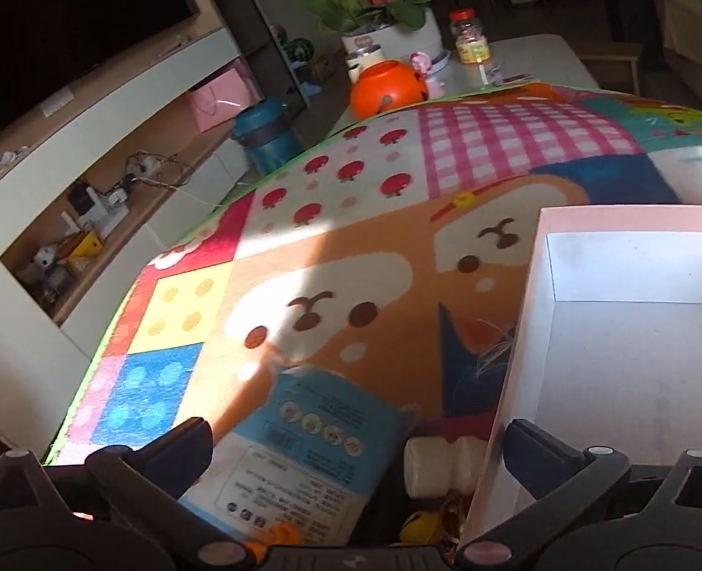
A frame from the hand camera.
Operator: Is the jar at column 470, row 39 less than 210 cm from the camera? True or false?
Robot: True
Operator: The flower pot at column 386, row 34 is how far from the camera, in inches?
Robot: Depth: 38.4 in.
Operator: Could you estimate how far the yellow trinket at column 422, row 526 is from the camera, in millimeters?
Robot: I'd estimate 171 mm.
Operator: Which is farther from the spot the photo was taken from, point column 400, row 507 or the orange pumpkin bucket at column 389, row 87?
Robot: My answer is the orange pumpkin bucket at column 389, row 87.
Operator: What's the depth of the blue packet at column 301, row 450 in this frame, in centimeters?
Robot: Roughly 17.6 cm from the viewpoint.
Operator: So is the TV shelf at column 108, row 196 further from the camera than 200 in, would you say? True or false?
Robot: False
